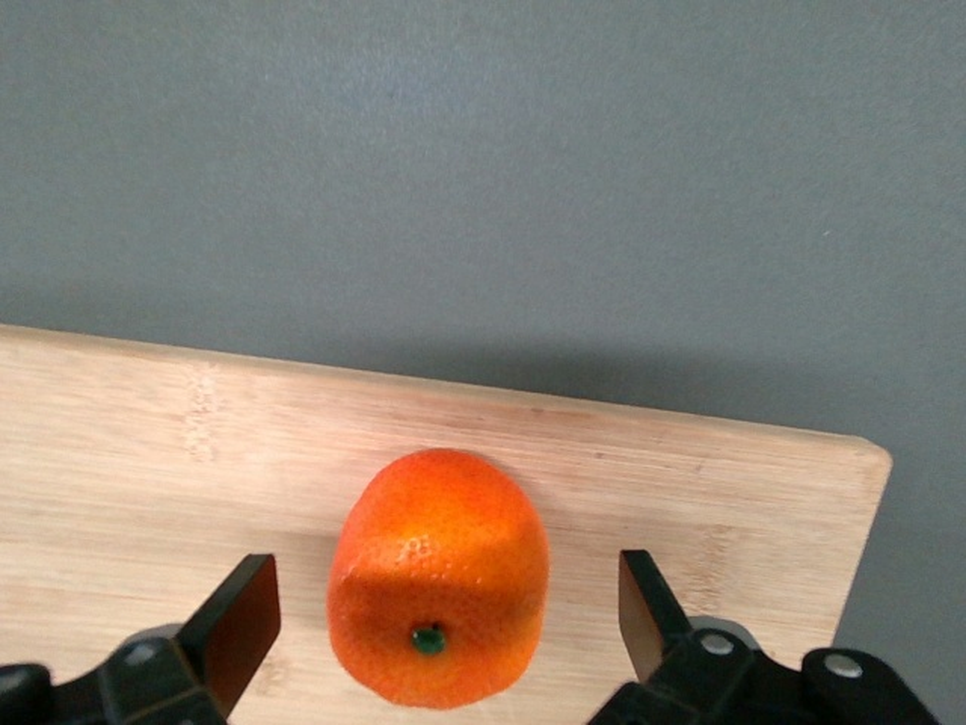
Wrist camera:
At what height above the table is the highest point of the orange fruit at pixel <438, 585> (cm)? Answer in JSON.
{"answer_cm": 7.6}
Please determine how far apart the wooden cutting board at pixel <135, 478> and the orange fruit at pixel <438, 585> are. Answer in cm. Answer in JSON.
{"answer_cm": 12.3}
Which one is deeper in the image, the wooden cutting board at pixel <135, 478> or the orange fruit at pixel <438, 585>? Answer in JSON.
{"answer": "wooden cutting board"}
